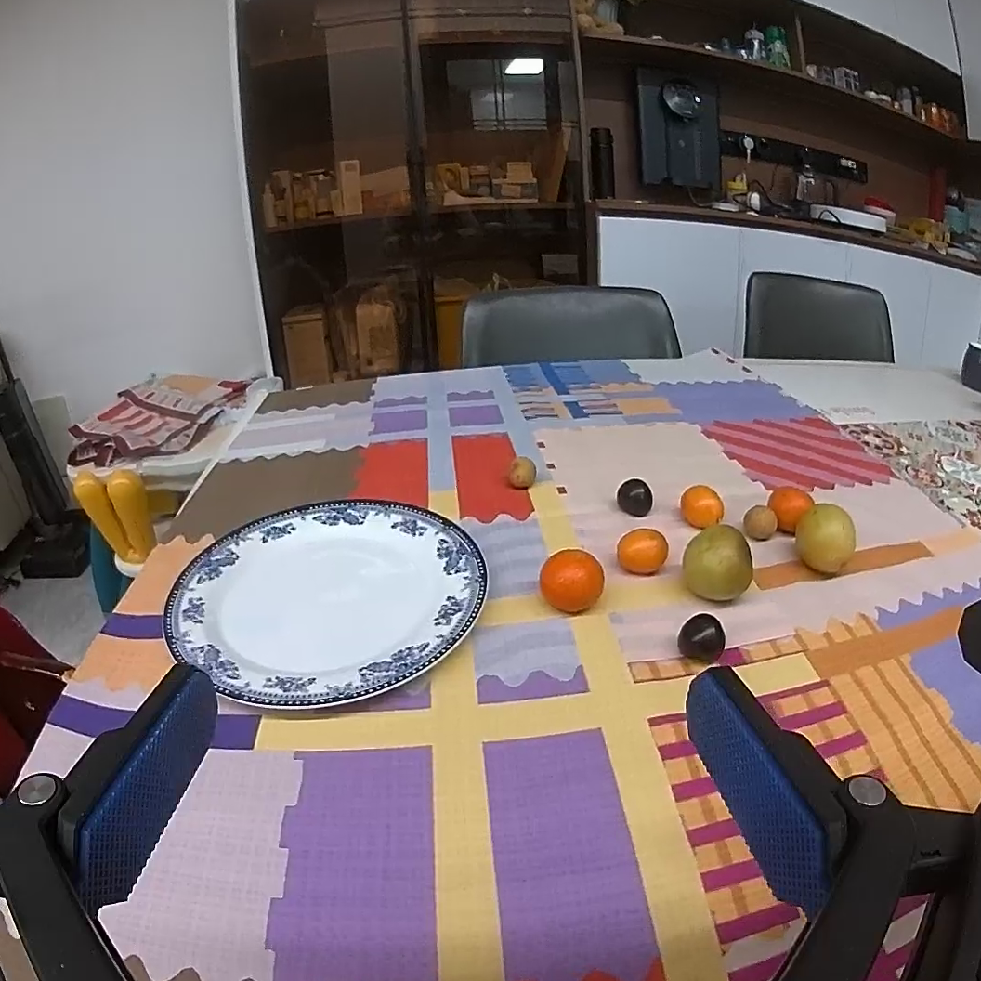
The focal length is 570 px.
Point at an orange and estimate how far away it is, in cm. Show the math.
Pixel: (574, 574)
Opposite edges: (548, 603), (595, 556)
Size in pixels = sqrt((595 - 548)**2 + (603 - 556)**2) = 66 px
Physical size ~ 4.0 cm
Depth = focal length * physical size / size in pixels = 570 * 4.0 / 66 = 34.5 cm
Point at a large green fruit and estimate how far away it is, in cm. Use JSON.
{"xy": [718, 557], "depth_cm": 32.1}
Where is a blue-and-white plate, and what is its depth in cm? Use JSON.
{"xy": [326, 604], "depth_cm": 36.6}
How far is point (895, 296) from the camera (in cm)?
125.5
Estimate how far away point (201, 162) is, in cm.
137.1
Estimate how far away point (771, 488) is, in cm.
46.5
